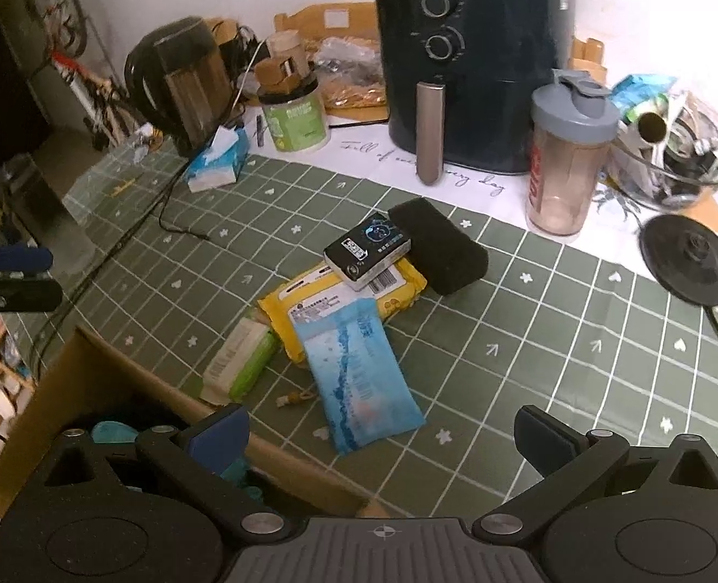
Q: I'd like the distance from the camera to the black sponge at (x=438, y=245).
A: 388 mm
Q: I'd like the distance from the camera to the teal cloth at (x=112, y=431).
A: 196 mm
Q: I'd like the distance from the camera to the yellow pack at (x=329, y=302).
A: 397 mm
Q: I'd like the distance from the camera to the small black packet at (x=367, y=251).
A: 388 mm
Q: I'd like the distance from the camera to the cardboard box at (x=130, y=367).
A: 236 mm
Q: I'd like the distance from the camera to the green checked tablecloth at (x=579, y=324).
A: 372 mm
